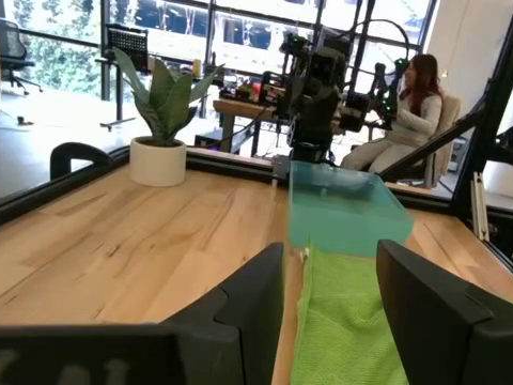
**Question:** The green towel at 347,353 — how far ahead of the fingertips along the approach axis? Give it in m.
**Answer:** ~0.156 m

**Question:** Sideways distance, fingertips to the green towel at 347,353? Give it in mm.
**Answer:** Right 37 mm

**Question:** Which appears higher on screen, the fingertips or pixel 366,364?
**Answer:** The fingertips

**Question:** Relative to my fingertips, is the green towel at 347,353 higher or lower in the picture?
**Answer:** Lower

